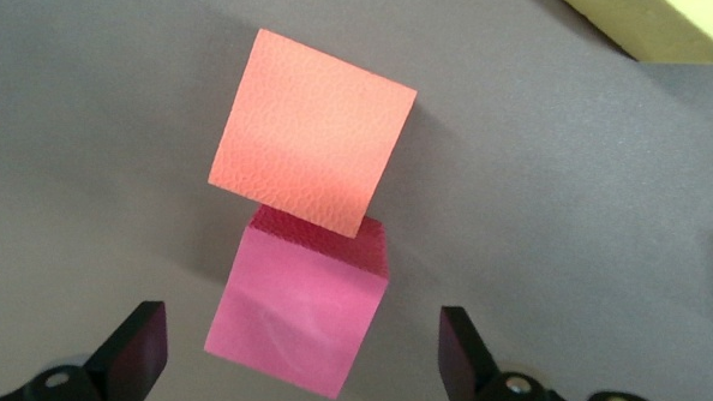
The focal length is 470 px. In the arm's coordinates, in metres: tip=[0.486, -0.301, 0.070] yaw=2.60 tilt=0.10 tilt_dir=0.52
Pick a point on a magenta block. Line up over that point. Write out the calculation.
Magenta block: at (306, 286)
Where the gripper would land: (309, 302)
Gap right in the picture ≈ -0.001 m
Gap up in the picture ≈ 0.007 m
Picture right, in the arm's axes = (cos(yaw), sin(yaw)) = (cos(2.60), sin(2.60)) = (-0.857, 0.516)
Picture up, in the arm's axes = (-sin(yaw), cos(yaw)) = (-0.516, -0.857)
Move = gap right × picture right + gap up × picture up = -0.001 × (-0.857, 0.516) + 0.007 × (-0.516, -0.857) = (-0.003, -0.007) m
Goal = tip + move = (0.486, -0.301) + (-0.003, -0.007) = (0.483, -0.308) m
Distance to move = √((-0.003)² + (-0.007)²) = 0.008 m
Lined up to begin with (within 0.02 m)? 0.008 < 0.02, so yes
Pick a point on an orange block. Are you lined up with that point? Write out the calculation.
Orange block: at (313, 125)
Where the gripper would land: (309, 302)
Gap right in the picture ≈ 0.004 m
Gap up in the picture ≈ 0.070 m
Picture right, in the arm's axes = (cos(yaw), sin(yaw)) = (cos(2.60), sin(2.60)) = (-0.857, 0.516)
Picture up, in the arm's axes = (-sin(yaw), cos(yaw)) = (-0.516, -0.857)
Move = gap right × picture right + gap up × picture up = 0.004 × (-0.857, 0.516) + 0.070 × (-0.516, -0.857) = (-0.040, -0.058) m
Goal = tip + move = (0.486, -0.301) + (-0.040, -0.058) = (0.446, -0.359) m
Distance to move = √((-0.040)² + (-0.058)²) = 0.070 m
Lined up (within 0.02 m)? 0.070 ≥ 0.02, so no
